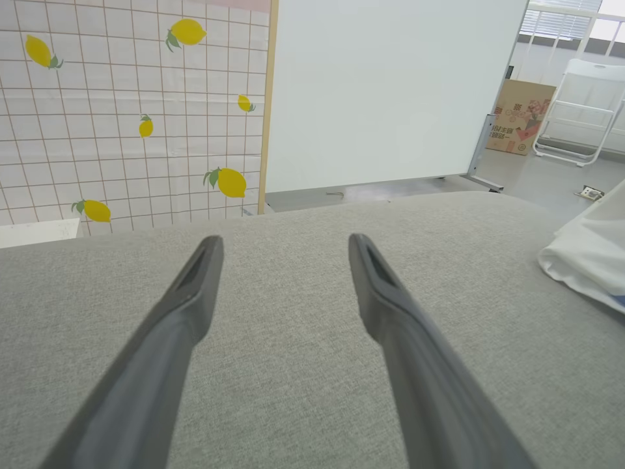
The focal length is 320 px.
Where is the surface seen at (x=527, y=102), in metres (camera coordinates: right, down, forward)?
(1.519, -0.940, 2.339)

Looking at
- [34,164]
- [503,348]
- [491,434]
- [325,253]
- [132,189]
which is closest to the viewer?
[491,434]

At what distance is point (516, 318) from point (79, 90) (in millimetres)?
773

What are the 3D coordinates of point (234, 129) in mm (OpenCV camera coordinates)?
(-193, -261, 758)

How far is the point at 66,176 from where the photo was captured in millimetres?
619

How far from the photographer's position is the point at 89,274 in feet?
0.75

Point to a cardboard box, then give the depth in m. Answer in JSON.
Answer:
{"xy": [521, 118], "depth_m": 2.390}

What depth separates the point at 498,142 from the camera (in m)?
2.46

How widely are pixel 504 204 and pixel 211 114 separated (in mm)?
615

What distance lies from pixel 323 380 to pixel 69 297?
7.22 inches

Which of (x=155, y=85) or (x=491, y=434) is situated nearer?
(x=491, y=434)

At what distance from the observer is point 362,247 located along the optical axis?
0.10 meters

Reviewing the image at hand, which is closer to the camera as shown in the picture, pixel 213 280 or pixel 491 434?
pixel 491 434

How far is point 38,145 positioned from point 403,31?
106.0 centimetres

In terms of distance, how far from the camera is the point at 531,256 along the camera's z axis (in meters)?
0.36

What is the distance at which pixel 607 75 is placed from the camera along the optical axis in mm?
2336

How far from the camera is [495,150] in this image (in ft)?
8.20

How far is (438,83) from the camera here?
1.19m
